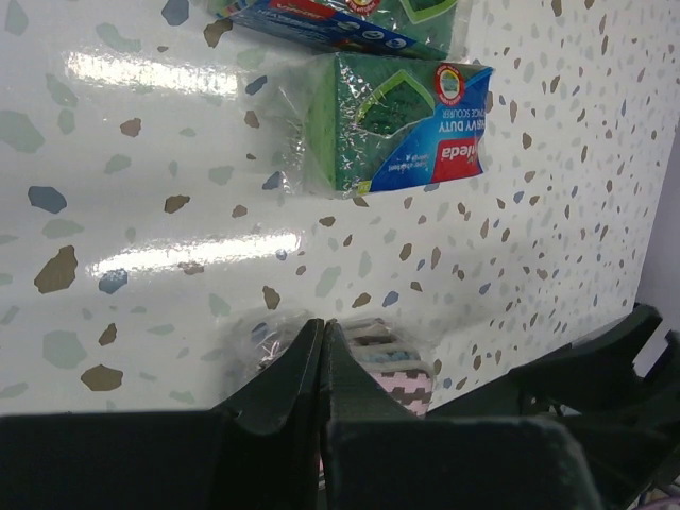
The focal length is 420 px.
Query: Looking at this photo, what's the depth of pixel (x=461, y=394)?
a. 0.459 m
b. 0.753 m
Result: a
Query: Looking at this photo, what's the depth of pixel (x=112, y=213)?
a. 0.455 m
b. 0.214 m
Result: b
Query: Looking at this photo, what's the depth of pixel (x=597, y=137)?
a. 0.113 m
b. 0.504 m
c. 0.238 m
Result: b
